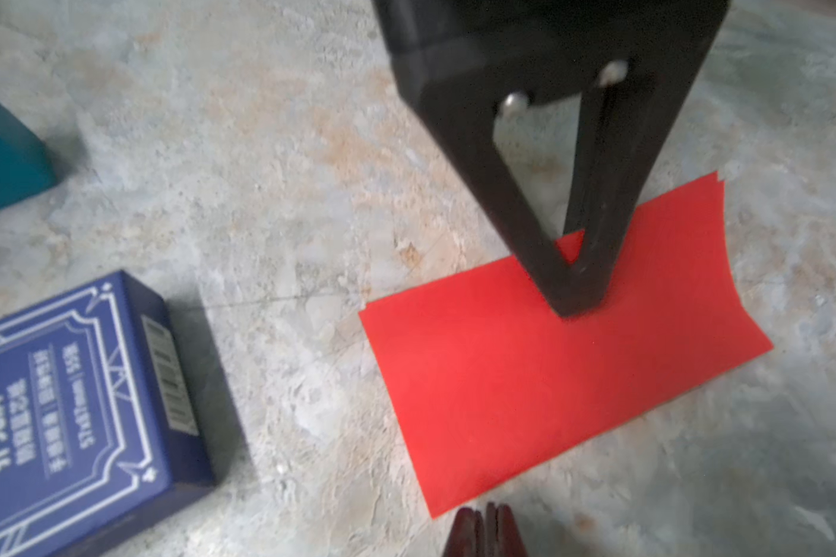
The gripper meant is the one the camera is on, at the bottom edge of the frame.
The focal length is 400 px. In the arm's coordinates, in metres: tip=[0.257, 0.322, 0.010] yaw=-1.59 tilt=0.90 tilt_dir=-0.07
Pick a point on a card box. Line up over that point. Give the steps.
Card box: at (49, 398)
Where the gripper would land: (476, 532)
Error right in the image ≈ -0.102 m
Error up in the image ≈ 0.026 m
Image right, in the arm's axes = (cos(yaw), sin(yaw)) = (cos(-1.59), sin(-1.59)) = (-0.019, -1.000)
Image up, in the arm's axes = (-sin(yaw), cos(yaw)) = (1.000, -0.019)
Move = error right × image right + error up × image up = -0.102 × (-0.019, -1.000) + 0.026 × (1.000, -0.019) = (0.028, 0.102) m
Goal = tip + move = (0.257, 0.322) + (0.028, 0.102) = (0.285, 0.424) m
Distance to move = √(0.028² + 0.102²) = 0.106 m
Lined up already (within 0.02 m)? 0.106 ≥ 0.02, so no
